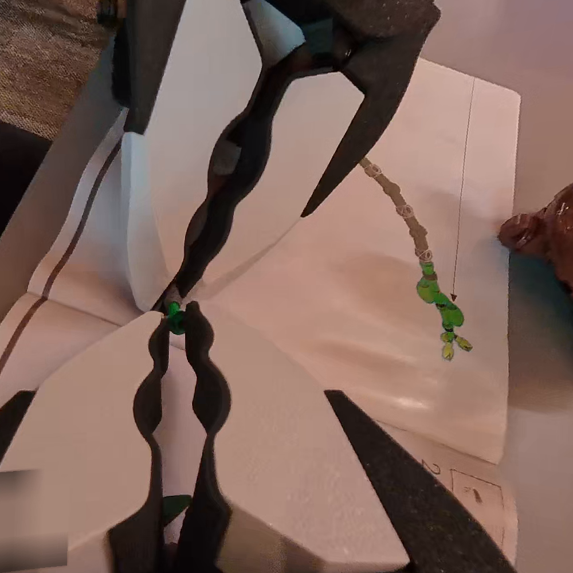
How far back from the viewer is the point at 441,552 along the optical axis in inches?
2.63

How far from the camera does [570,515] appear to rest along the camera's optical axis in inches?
6.85

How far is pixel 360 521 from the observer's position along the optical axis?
0.226 feet

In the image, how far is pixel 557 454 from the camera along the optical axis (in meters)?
0.185

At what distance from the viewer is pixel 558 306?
0.726 feet

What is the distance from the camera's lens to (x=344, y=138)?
6.39 inches

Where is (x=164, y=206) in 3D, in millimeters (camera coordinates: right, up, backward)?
(-37, 23, -134)

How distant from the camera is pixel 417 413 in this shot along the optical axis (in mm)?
174

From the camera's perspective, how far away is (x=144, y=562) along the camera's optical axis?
2.66 inches

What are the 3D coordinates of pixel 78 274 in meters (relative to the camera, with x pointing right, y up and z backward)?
(-0.076, 0.004, -0.156)

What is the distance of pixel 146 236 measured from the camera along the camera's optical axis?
137 mm

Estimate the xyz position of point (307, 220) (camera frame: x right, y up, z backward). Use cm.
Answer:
(0.5, 2.5, -20.2)
